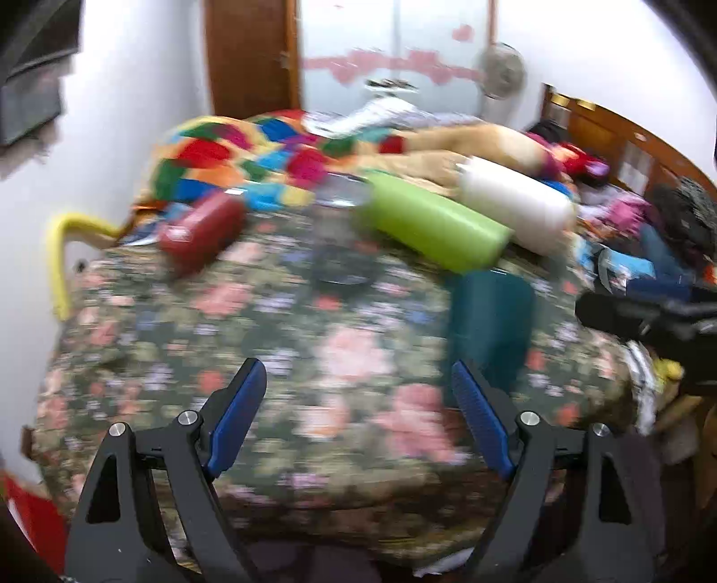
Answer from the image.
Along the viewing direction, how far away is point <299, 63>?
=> Roughly 144.9 cm
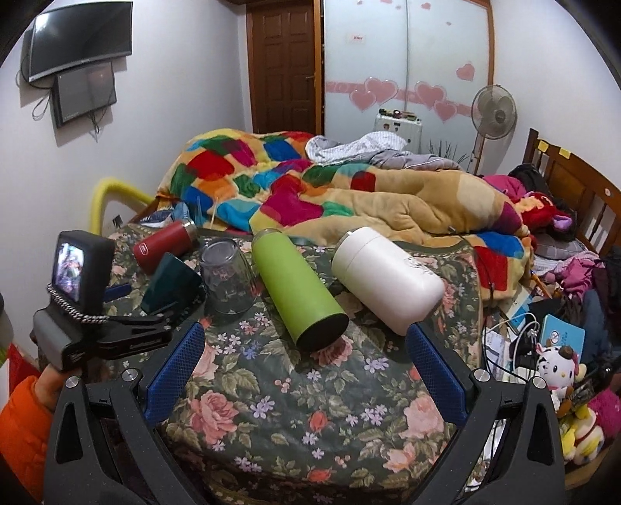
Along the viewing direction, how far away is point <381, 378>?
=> Roughly 23.2 cm
